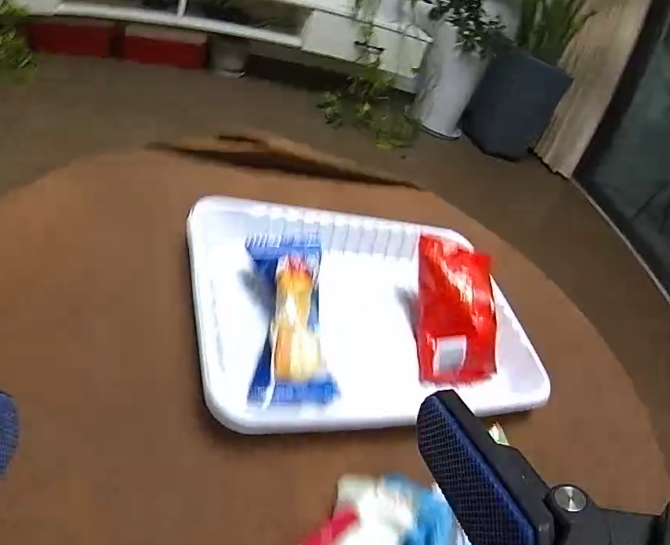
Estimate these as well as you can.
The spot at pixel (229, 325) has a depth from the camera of 35.4 cm.
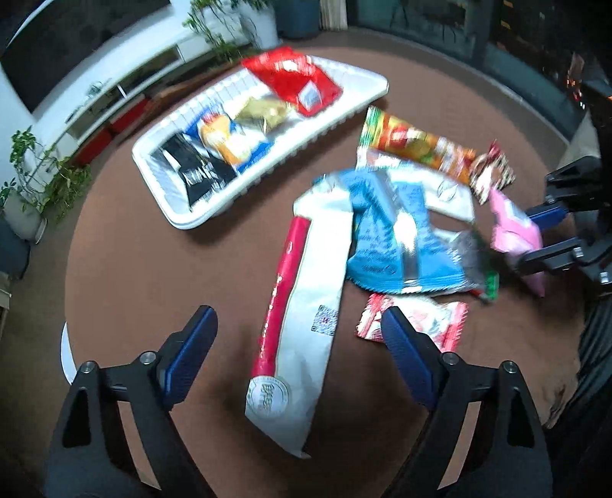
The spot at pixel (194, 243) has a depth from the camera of 17.3 cm.
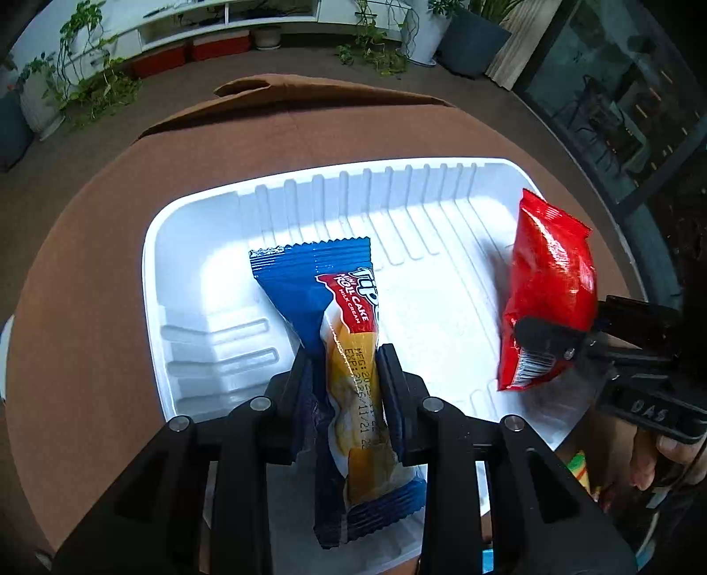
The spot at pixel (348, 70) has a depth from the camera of 106.6 cm.
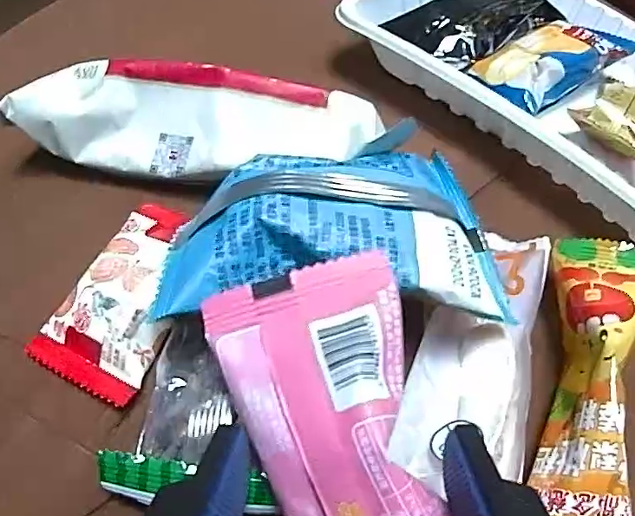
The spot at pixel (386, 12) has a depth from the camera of 27.1 cm.
